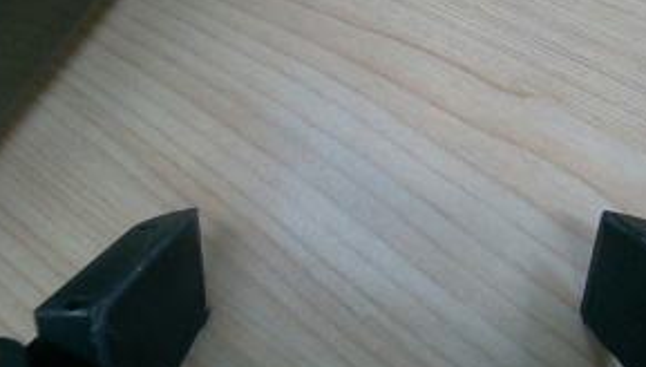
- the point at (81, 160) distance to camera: 12cm
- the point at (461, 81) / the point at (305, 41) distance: 5cm
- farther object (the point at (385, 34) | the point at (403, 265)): the point at (385, 34)
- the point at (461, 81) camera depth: 13cm
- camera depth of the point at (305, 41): 14cm
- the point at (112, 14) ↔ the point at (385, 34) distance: 8cm
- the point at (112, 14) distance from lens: 15cm
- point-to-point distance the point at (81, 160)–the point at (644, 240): 12cm
